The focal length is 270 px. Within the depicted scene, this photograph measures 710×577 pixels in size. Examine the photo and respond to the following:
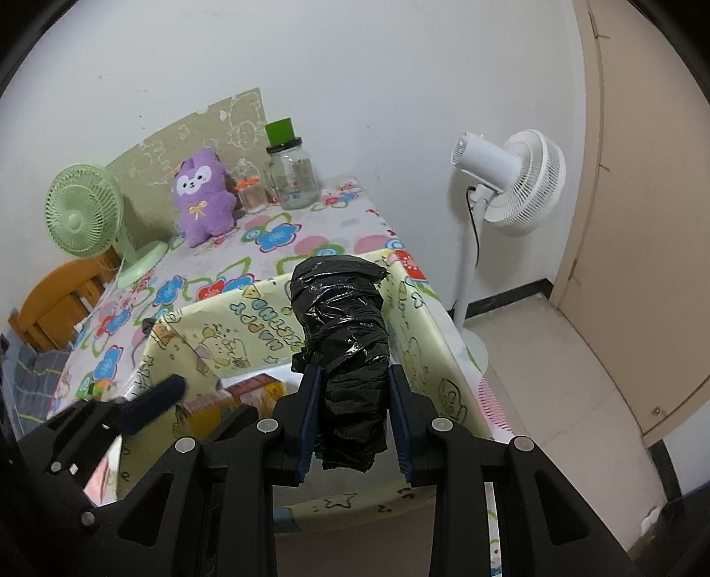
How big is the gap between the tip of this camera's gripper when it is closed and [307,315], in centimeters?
3.9

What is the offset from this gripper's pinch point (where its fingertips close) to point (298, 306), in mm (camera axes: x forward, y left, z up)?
(10, 29, 35)

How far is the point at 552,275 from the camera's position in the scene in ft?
3.451

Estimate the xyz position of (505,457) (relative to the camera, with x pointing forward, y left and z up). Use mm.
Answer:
(64, -46, -46)

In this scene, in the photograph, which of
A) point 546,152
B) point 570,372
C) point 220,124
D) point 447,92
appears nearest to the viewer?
point 546,152

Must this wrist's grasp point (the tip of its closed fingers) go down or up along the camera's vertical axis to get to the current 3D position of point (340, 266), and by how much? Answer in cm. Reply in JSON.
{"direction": "up", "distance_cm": 5.6}

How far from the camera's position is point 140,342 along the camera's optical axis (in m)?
0.324

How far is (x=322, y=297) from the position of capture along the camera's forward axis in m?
0.134

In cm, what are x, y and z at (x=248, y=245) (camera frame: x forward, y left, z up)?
(45.6, 18.6, 10.6)

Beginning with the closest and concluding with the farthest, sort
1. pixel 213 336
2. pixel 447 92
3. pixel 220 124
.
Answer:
pixel 213 336 → pixel 220 124 → pixel 447 92

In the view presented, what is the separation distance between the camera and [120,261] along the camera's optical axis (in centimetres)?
60.1

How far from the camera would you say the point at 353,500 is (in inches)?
3.21

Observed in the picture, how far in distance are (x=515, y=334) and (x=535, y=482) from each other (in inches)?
47.23

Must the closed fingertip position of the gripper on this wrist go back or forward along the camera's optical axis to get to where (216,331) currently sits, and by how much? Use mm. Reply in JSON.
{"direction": "forward", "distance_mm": 69}

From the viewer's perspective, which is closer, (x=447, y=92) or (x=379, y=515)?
(x=379, y=515)

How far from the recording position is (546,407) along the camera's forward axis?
78.5 centimetres

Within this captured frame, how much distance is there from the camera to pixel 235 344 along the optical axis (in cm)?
20.9

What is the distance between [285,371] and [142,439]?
0.138 metres

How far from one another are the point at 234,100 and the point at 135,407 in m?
0.640

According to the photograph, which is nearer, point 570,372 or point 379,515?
point 379,515

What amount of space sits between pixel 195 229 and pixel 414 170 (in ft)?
1.840

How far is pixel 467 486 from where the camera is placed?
2.01 inches

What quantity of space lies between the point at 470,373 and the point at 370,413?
4.9cm

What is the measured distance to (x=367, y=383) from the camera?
0.354 feet

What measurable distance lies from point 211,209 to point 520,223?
665 mm

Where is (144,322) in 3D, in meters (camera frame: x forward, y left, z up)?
(0.257, 0.249, -0.022)
